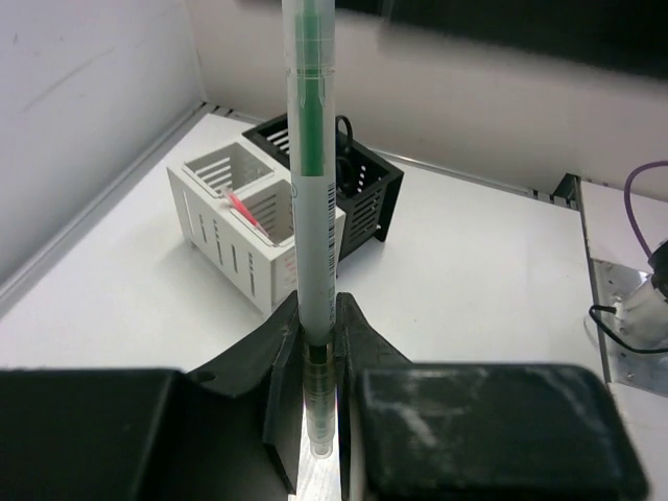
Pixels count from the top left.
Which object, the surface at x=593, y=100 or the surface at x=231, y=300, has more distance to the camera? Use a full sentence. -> Comparing how far the surface at x=593, y=100 and the surface at x=231, y=300 are from the camera, the farther is the surface at x=593, y=100.
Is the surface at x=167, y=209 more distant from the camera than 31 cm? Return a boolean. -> True
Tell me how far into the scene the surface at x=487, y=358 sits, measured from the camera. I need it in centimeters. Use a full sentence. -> The picture puts the surface at x=487, y=358 at a depth of 49.4 cm.
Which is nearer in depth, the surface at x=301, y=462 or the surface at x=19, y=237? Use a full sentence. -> Of the surface at x=301, y=462 and the surface at x=19, y=237, the lower depth value goes to the surface at x=301, y=462.
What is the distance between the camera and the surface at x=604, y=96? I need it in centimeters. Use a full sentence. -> Along the camera's viewing axis, the surface at x=604, y=96 is 62.8 cm out.
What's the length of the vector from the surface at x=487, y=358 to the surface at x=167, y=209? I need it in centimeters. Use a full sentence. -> The actual distance between the surface at x=487, y=358 and the surface at x=167, y=209 is close to 48.3 cm.
